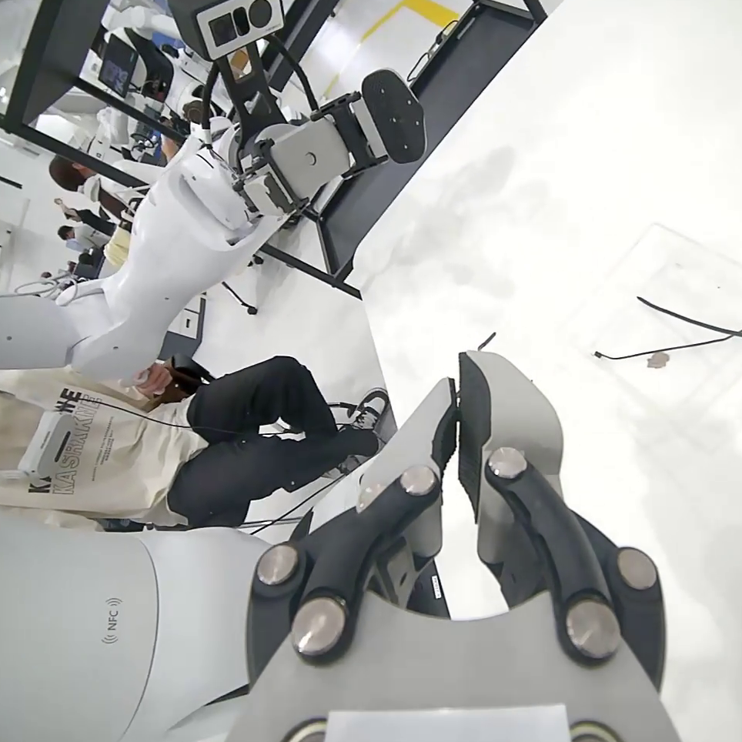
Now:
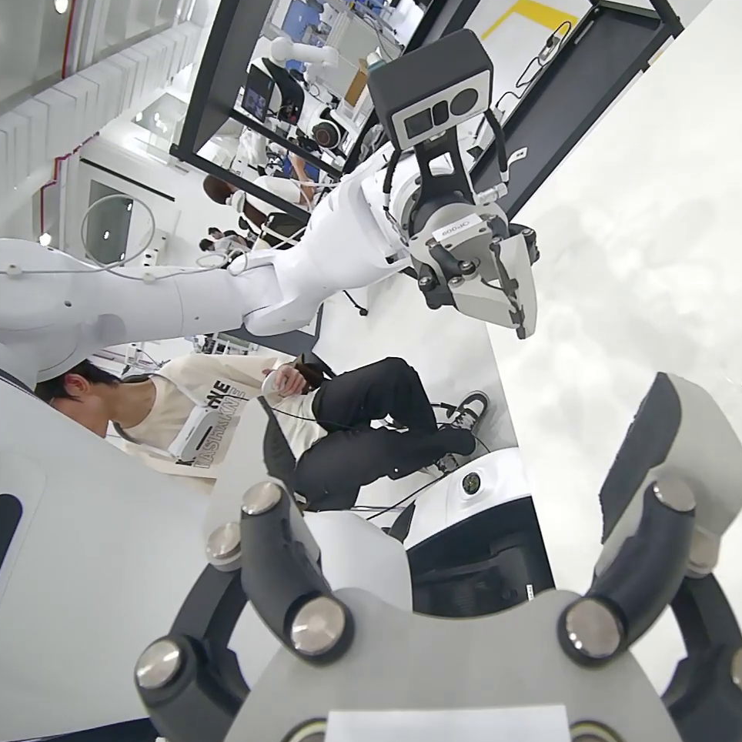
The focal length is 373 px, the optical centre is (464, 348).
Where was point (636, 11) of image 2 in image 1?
[512, 11]
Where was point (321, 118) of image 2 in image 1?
[193, 95]
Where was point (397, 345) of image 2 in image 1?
[291, 344]
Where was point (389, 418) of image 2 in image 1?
[281, 422]
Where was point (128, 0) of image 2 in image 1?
out of view
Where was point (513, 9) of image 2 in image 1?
[403, 3]
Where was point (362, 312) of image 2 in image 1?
[251, 310]
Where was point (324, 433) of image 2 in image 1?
[204, 444]
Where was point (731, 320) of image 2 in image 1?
[581, 292]
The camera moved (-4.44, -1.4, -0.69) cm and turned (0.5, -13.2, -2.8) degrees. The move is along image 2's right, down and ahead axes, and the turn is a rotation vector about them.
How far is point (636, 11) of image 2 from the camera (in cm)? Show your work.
In image 1: (512, 11)
Lens distortion: too large to triangulate
Depth by eye ≈ 76.1 cm
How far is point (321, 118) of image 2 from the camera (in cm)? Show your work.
In image 1: (193, 95)
Lens distortion: too large to triangulate
Depth by eye ≈ 190.9 cm
